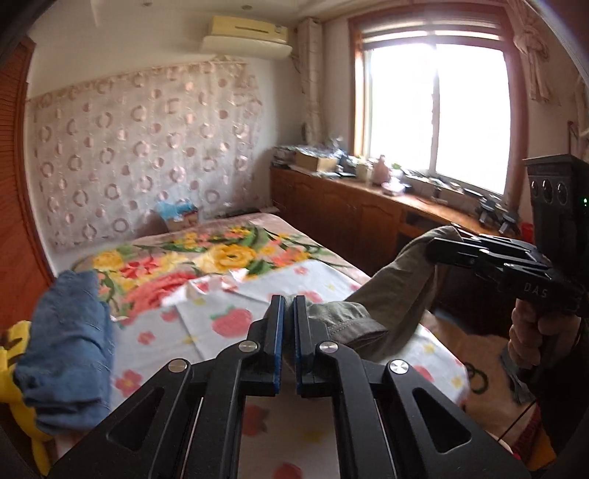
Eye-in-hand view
The z-distance from the camera to pixel 228,226 is 1424 millimetres.
A string stretched from pixel 228,226 to pixel 148,273 would measure 628 millimetres.
Relative to the camera, pixel 169,340 sits at a depth of 339 millimetres.
In this image, the depth of pixel 269,401 is roughly 262 millimetres.
From the lens, pixel 208,138 is about 1755 millimetres away.
Between pixel 356,212 and pixel 127,383, the nearer to the camera turns out to be pixel 127,383.
The 3D distance between pixel 169,340 and pixel 208,138 comes to 1887 millimetres.
